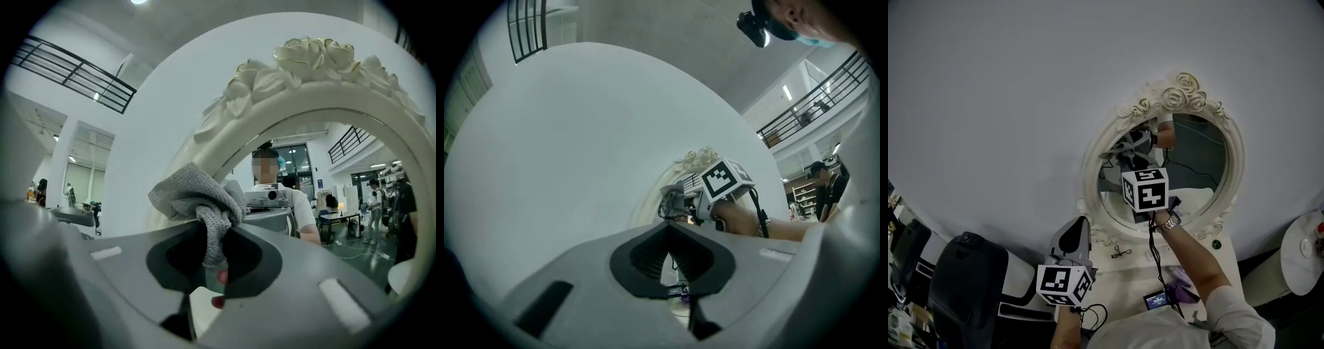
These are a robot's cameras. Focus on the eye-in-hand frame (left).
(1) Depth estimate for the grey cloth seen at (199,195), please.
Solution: roughly 9.8cm
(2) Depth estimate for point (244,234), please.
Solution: roughly 7.2cm
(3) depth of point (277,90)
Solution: roughly 7.2cm
